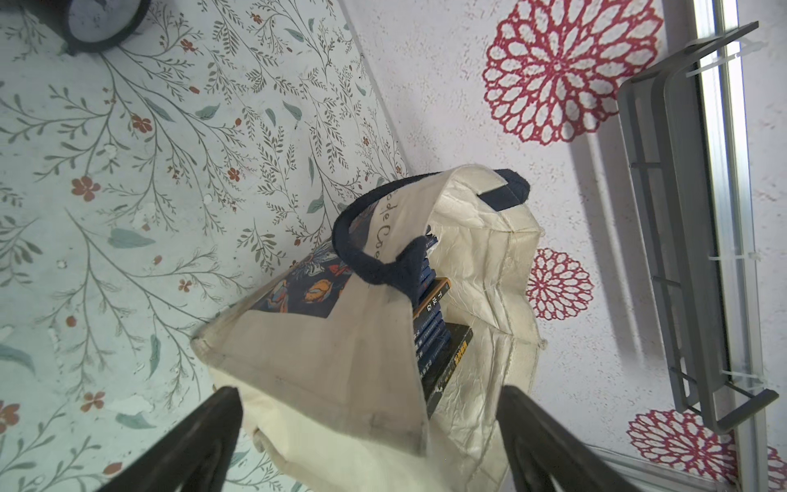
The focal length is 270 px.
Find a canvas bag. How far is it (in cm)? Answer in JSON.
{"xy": [312, 347], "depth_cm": 20.2}
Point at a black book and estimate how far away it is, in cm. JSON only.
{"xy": [435, 378], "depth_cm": 32.6}
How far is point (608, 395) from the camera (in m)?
0.601
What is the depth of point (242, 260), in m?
0.317
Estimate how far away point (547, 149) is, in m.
0.460
